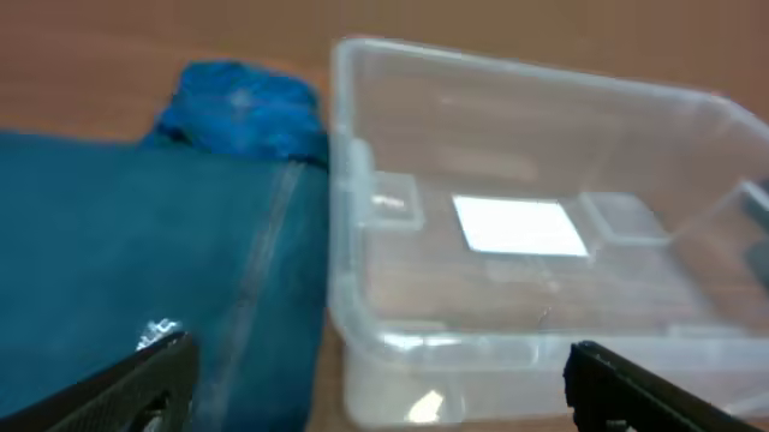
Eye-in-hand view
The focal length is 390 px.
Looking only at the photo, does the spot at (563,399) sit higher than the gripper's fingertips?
No.

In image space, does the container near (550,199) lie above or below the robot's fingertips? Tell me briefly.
The container near (550,199) appears above the robot's fingertips in the frame.

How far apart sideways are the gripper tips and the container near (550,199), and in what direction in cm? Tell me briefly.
Maybe 18.3 cm to the right.

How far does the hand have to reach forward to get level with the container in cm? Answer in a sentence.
That'd be 33.0 cm.

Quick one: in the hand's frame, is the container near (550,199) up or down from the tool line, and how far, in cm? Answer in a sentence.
It's 10.2 cm down.

